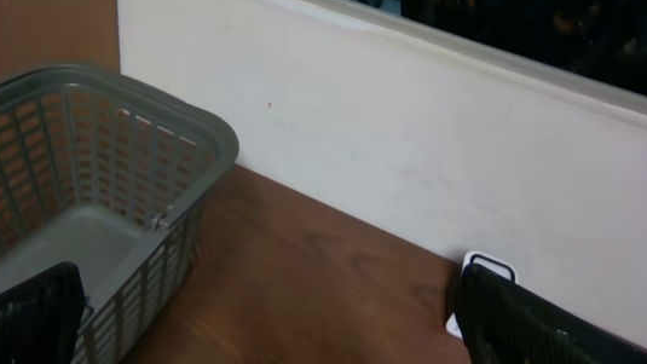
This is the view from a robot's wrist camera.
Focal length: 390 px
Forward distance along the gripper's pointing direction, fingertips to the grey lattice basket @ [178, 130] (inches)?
15.0 inches
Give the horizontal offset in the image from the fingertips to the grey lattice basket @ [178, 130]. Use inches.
4.4 inches left
